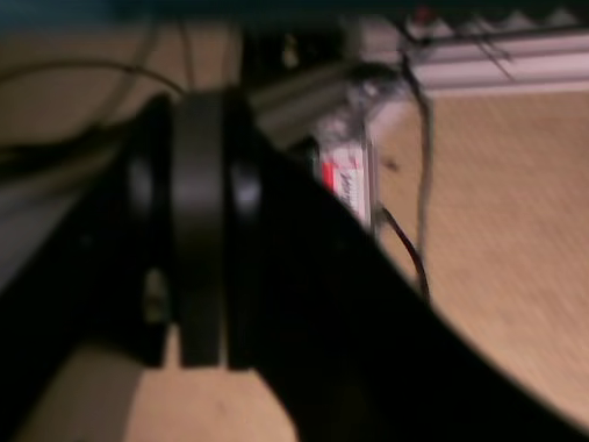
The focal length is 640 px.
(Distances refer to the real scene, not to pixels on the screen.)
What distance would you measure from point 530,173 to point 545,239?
0.083 m

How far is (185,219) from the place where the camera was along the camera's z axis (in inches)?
3.54

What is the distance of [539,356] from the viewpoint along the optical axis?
86.7 centimetres

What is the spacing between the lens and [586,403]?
2.842 ft

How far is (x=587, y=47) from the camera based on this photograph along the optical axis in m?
0.700

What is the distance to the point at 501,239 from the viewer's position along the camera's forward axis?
831 mm

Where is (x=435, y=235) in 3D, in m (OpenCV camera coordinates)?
(0.178, 0.016, 0.862)

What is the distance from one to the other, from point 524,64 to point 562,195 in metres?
0.165

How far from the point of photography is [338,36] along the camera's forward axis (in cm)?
73.0

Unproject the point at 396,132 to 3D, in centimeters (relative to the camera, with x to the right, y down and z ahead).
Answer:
(12.6, -11.5, 82.7)

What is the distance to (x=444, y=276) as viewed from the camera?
0.876 m

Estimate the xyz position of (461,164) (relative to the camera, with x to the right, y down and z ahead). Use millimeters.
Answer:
(202, -72, 816)

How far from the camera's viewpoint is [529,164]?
787 millimetres

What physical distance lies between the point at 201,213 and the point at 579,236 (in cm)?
78.5

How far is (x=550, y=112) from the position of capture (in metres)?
0.756

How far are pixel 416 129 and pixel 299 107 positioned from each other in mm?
257
